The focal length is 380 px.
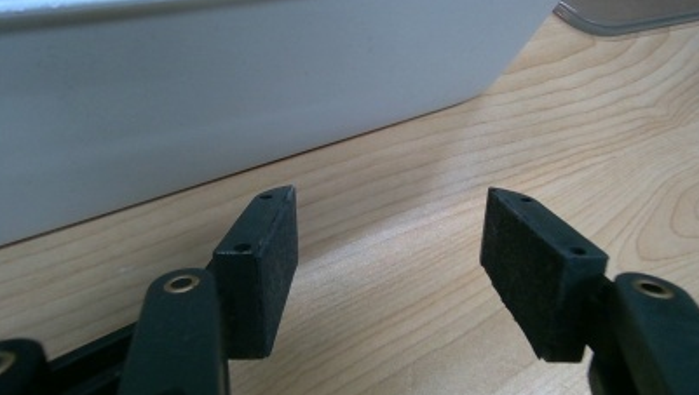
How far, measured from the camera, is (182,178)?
12.3cm

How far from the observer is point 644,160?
0.196 m

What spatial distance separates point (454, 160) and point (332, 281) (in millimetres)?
79

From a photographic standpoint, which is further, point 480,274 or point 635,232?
point 635,232

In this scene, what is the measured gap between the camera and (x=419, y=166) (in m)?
0.162

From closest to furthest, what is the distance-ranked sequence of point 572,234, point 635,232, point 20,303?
1. point 572,234
2. point 20,303
3. point 635,232

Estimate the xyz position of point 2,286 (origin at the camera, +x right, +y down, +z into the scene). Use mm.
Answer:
(-98, 25, 108)

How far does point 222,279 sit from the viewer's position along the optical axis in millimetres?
70

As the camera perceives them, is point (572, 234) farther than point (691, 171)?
No

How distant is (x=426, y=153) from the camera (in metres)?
0.166

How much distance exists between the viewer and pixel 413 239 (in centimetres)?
14.4

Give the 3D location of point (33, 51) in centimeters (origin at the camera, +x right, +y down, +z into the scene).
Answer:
(-5.3, -2.5, 6.4)

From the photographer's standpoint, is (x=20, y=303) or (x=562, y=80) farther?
(x=562, y=80)

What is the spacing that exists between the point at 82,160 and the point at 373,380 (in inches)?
3.98

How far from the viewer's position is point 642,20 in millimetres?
269

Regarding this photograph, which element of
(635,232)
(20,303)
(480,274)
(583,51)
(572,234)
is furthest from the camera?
(583,51)

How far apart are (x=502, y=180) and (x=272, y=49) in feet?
0.394

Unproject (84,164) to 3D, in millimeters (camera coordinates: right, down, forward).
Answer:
(-67, -8, 95)

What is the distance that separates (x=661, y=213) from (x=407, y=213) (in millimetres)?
132

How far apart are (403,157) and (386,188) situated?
19 mm

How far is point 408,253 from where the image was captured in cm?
14.1

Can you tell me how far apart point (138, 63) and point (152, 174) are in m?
0.046

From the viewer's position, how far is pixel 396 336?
0.125 metres
